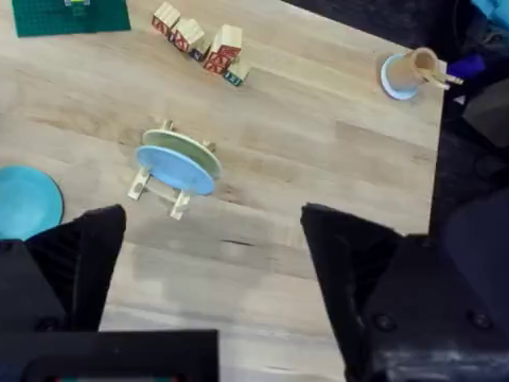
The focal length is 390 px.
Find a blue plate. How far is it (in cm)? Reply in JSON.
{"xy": [175, 169], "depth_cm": 51.0}
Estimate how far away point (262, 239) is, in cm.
60.3
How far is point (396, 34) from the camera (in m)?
1.861
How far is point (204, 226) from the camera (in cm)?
58.4
